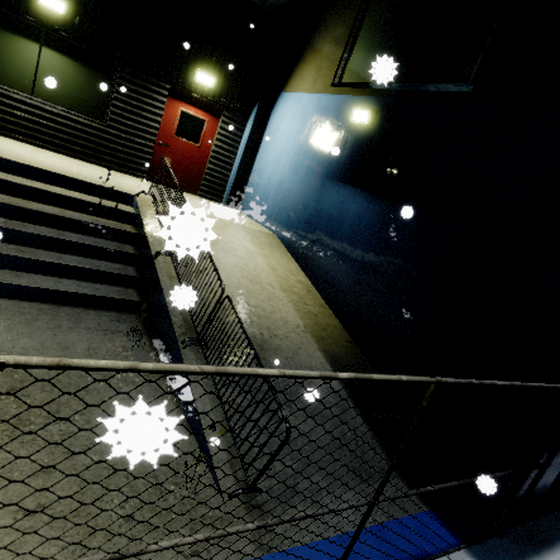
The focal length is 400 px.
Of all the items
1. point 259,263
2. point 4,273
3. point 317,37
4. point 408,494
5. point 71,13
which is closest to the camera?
point 408,494

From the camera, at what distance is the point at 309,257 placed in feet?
29.9

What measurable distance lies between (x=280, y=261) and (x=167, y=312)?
3796mm

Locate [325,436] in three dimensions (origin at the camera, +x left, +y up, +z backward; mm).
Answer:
(-593, -1989, -5038)

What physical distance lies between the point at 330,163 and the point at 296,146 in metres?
1.68

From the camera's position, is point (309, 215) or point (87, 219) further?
point (309, 215)

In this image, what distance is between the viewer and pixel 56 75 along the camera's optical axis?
9.53 metres

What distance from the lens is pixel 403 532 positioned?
4.12 metres

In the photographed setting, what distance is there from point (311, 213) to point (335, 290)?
83.4 inches

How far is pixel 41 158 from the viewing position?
854 cm

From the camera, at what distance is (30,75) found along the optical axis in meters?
9.33

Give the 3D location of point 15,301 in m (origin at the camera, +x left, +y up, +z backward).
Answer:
(3.71, -0.31, -5.88)

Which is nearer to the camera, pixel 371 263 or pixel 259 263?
pixel 371 263

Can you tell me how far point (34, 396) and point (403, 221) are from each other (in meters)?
5.89

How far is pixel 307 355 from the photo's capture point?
21.0ft

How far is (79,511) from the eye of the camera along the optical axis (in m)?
3.19

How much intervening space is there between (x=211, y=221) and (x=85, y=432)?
12.3ft

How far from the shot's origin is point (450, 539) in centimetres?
427

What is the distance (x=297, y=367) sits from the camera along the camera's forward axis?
6027 mm

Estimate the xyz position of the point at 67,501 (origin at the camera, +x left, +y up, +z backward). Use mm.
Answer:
(1680, -1765, -3241)

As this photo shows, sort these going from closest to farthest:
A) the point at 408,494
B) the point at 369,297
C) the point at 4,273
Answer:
the point at 408,494
the point at 4,273
the point at 369,297

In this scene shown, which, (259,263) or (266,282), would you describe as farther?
(259,263)

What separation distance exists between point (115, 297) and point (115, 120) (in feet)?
18.9
